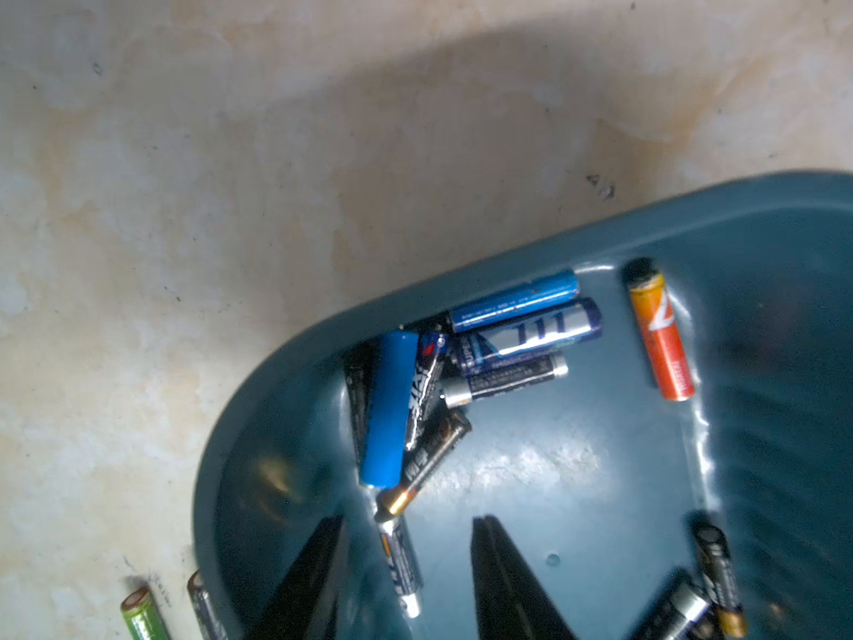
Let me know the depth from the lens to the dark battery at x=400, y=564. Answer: It's 5.7 inches away.
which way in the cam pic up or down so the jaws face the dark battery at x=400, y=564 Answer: It has to go down to point at the dark battery at x=400, y=564.
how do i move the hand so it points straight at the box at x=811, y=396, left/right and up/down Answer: Translate 4.1 inches right and 1.2 inches up.
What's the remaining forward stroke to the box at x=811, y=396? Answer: Around 0.6 inches forward.
